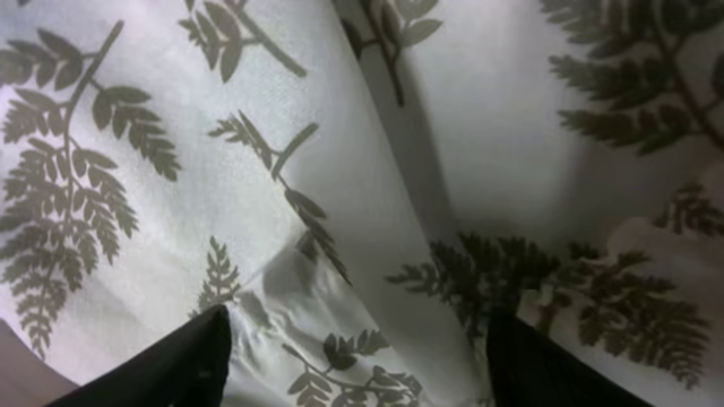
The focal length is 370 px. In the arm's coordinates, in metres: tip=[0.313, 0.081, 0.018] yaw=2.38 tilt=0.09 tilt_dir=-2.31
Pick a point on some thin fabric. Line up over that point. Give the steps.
Thin fabric: at (370, 169)
Going straight down, the gripper lands at: (358, 310)
Gap right in the picture: about 0.003 m
Gap up in the picture: about 0.042 m
Picture right, in the arm's axes = (cos(yaw), sin(yaw)) = (cos(2.38), sin(2.38)) = (-0.724, 0.690)
Picture up, in the arm's axes = (-sin(yaw), cos(yaw)) = (-0.690, -0.724)
Move = gap right * picture right + gap up * picture up = 0.003 * (-0.724, 0.690) + 0.042 * (-0.690, -0.724) = (-0.031, -0.028) m
New position = tip + move = (0.313, 0.081) + (-0.031, -0.028) = (0.282, 0.053) m
Length of the move = sqrt((-0.031)^2 + (-0.028)^2) = 0.042 m
Lined up before moving (within 0.02 m)? 0.042 >= 0.02, so no
